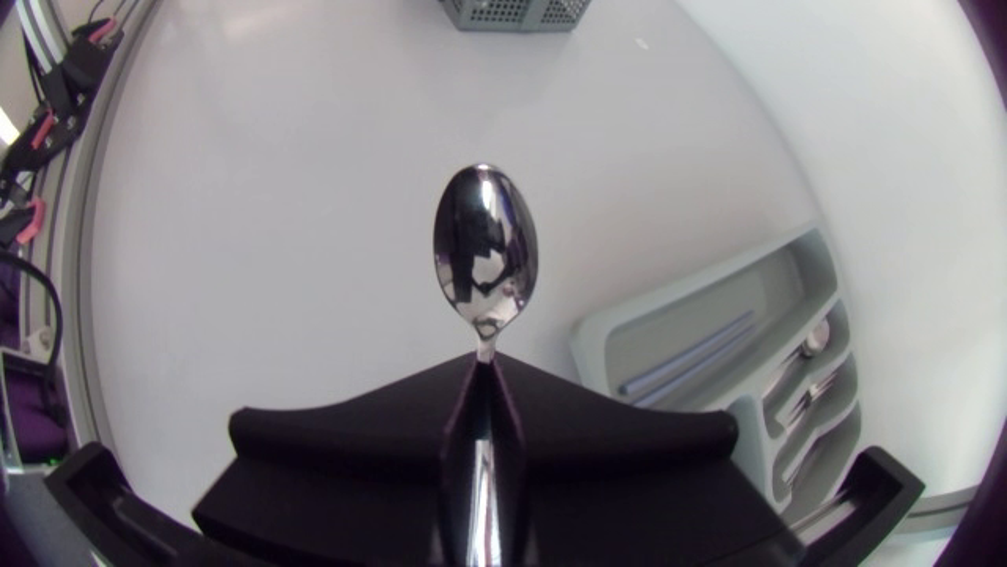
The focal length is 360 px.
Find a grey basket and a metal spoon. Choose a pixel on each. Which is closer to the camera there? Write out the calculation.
Grey basket: at (477, 14), depth ~ 27.5 cm
Metal spoon: at (483, 227), depth ~ 8.7 cm
Comparison: 8.7 < 27.5
Closer: metal spoon
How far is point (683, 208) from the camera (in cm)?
28.3
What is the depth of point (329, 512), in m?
0.033
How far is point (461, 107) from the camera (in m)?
0.254
